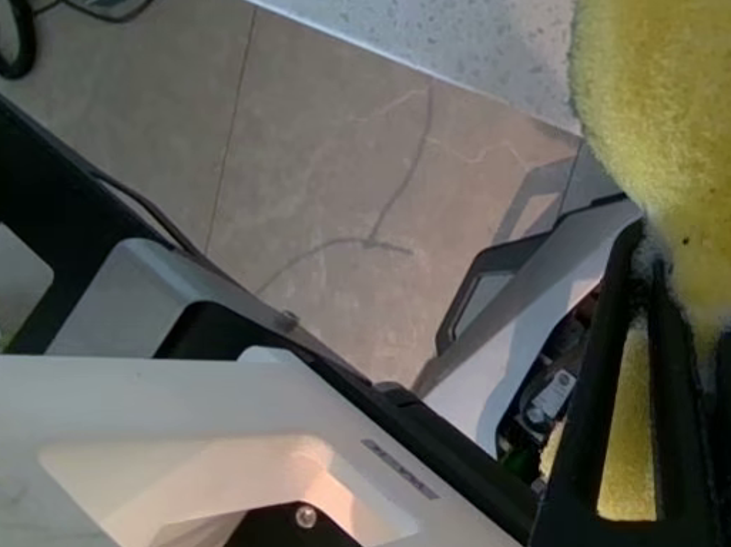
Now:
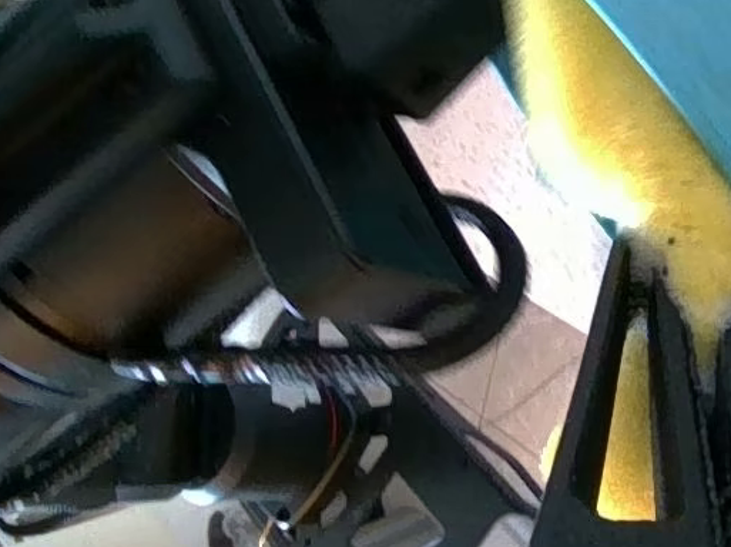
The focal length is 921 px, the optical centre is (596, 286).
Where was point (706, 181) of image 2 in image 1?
moved
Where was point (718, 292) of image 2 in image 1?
moved
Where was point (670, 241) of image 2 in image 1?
moved
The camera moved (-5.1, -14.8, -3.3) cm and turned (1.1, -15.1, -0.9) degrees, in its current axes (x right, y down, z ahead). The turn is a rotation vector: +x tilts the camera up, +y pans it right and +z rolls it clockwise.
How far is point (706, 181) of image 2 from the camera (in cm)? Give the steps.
Match in image 1: it moved, so can't triangulate
Depth by eye ~ 10.4 cm
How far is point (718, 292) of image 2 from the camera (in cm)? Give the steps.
Match in image 1: it moved, so can't triangulate
Depth by eye ~ 10.3 cm
